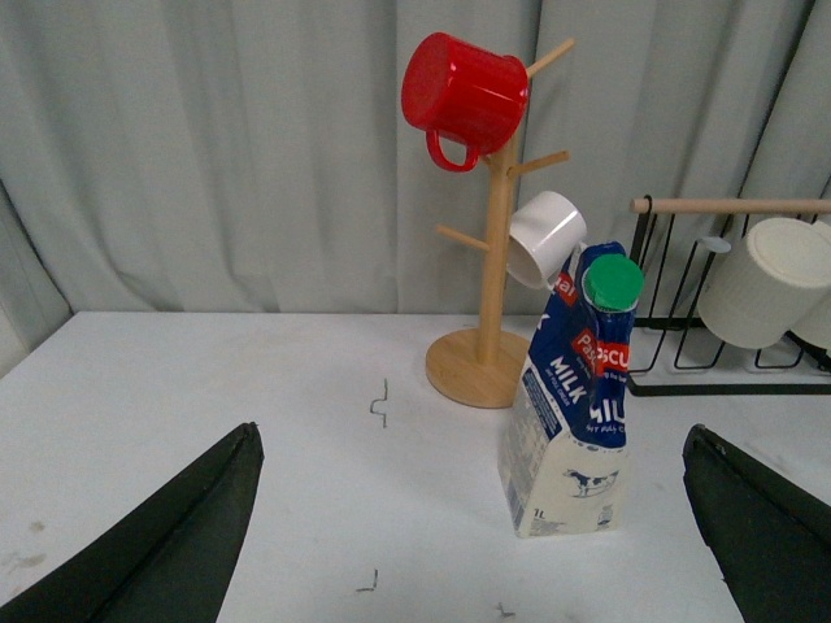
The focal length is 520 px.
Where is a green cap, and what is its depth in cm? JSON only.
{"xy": [613, 284], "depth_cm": 28.1}
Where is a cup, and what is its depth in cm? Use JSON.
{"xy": [462, 91], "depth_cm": 35.3}
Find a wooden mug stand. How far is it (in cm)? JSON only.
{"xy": [474, 364], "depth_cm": 53.1}
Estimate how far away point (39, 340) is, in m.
0.593
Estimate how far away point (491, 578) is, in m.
0.347
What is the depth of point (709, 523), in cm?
9.2
